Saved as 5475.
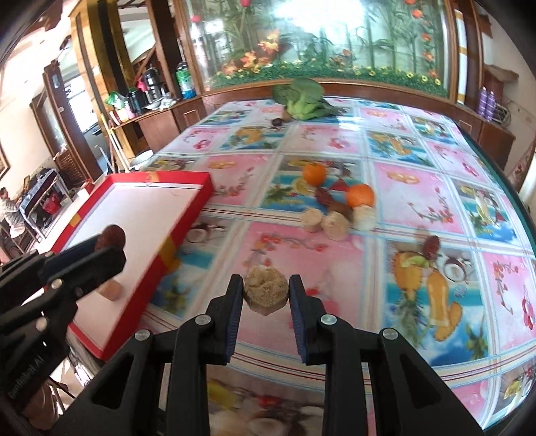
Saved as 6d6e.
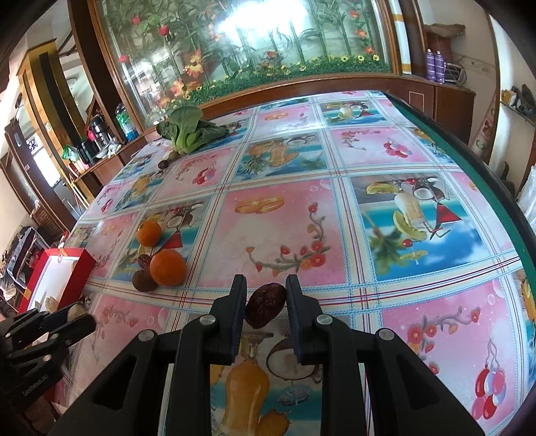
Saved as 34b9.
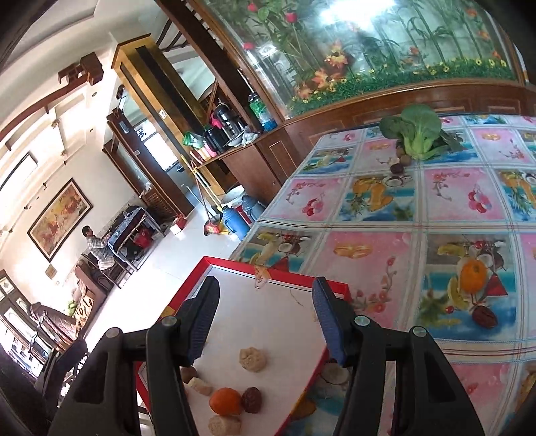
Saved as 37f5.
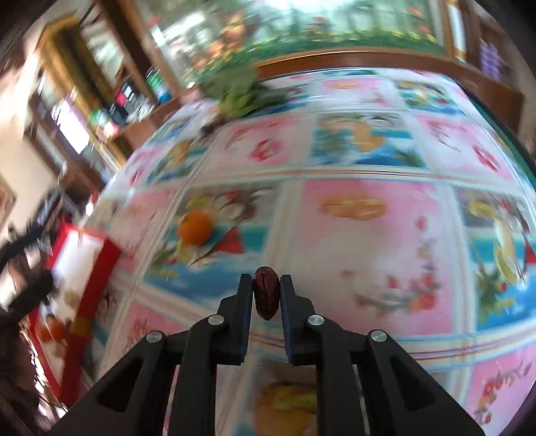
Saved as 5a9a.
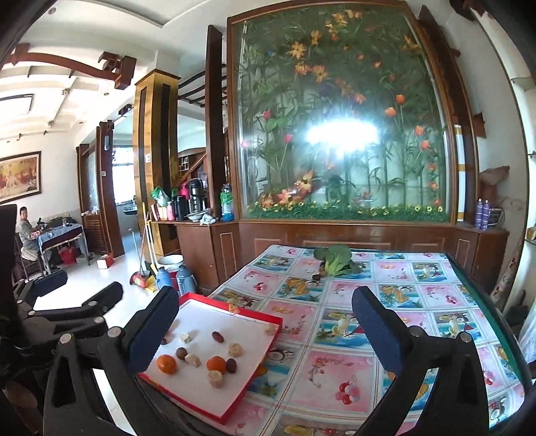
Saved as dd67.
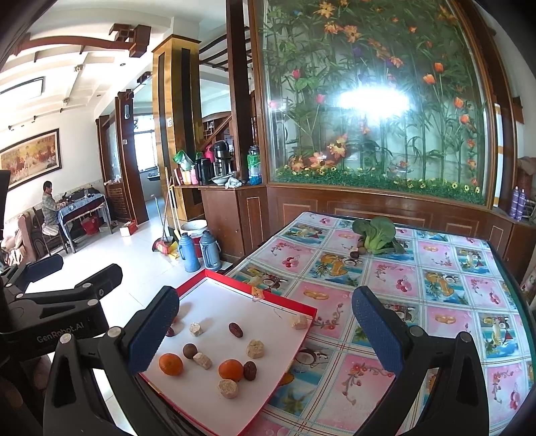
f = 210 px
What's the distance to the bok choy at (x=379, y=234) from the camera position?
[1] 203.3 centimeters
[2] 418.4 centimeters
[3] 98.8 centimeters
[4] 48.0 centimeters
4
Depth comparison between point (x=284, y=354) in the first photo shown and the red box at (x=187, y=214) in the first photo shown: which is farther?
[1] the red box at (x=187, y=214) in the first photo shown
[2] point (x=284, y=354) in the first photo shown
1
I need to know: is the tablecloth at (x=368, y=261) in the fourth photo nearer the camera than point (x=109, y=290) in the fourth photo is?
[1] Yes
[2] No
1
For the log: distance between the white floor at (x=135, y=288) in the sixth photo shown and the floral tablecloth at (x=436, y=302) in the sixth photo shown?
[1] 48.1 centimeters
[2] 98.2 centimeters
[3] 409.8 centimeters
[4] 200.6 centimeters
4
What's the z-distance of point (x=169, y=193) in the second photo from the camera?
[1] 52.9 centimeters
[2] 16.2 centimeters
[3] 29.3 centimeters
3
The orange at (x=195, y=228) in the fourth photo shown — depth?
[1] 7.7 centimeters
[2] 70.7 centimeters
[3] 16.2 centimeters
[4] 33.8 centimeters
3
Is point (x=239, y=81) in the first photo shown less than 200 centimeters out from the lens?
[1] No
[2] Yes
2
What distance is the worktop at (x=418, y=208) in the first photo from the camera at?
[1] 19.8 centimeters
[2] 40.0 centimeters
1
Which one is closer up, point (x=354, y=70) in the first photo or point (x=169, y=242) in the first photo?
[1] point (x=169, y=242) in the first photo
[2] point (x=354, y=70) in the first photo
1
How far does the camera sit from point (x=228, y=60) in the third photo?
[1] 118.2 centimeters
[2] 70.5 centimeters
1
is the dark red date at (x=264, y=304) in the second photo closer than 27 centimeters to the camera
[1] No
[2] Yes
2
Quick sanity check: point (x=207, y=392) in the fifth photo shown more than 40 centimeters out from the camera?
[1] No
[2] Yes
1
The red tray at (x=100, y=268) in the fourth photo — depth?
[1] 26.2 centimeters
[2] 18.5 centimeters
2
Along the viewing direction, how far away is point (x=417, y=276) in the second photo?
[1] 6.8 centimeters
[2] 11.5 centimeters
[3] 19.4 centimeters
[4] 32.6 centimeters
2
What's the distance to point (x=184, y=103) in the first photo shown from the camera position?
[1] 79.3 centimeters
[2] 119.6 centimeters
2
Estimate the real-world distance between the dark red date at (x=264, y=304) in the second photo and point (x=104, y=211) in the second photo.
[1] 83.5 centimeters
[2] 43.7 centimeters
2
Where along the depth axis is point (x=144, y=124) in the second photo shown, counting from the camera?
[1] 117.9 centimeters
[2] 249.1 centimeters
1
